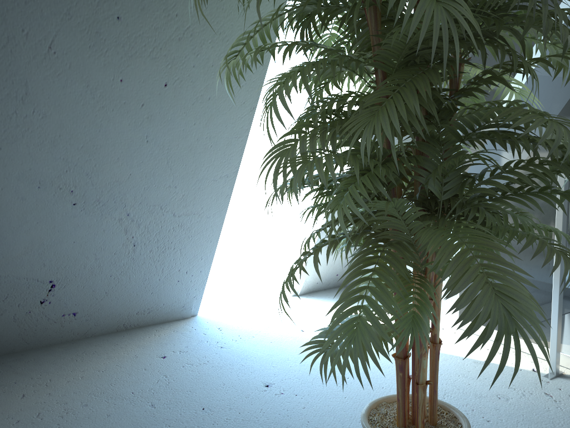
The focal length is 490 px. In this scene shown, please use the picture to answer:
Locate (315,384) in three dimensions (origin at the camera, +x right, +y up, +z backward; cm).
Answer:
(13, -72, -208)

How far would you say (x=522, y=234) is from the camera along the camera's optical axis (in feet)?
3.25

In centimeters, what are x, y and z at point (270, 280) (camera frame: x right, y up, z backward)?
(-10, -47, -355)

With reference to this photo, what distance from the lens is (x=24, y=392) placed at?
2080 millimetres

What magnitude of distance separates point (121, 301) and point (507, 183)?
2.08 m

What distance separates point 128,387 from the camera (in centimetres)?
209

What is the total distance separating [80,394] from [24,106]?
1.17 meters

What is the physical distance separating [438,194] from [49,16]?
1.27m

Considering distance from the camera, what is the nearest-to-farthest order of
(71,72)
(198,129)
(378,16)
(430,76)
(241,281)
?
(430,76) → (378,16) → (71,72) → (198,129) → (241,281)

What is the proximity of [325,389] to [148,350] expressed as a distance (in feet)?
3.17

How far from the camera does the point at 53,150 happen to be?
182cm

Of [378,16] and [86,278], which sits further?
[86,278]

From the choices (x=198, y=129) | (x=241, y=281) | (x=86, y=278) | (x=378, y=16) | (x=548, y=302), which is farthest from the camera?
(x=241, y=281)

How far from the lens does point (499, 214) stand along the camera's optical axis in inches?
44.3

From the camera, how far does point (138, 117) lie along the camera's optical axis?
1.88 meters

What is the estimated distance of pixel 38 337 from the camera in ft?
8.19

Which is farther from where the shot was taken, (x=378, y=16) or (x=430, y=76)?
(x=378, y=16)

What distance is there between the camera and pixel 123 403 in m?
1.96

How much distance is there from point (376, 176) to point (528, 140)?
1.04ft

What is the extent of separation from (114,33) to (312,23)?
0.71 metres

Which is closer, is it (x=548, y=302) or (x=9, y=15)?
(x=9, y=15)

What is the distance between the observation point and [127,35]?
1.65 m

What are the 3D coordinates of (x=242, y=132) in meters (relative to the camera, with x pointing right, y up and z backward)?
(-0.19, 0.35, -2.16)
